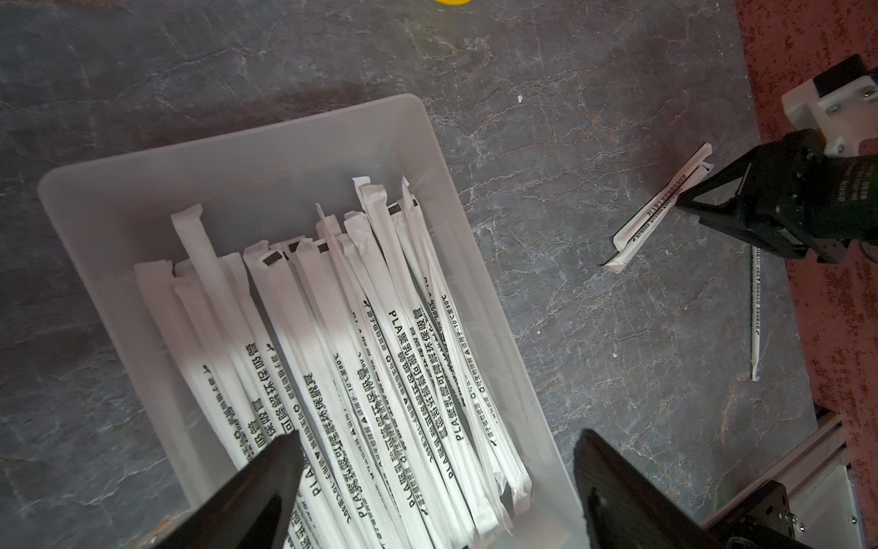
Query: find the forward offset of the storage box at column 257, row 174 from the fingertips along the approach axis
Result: The storage box at column 257, row 174 is 13.6 cm ahead.
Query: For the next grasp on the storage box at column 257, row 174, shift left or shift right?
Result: It's left for the storage box at column 257, row 174.
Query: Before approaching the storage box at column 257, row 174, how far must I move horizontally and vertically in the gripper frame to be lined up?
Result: Go 11.1 cm left and 5.2 cm up.
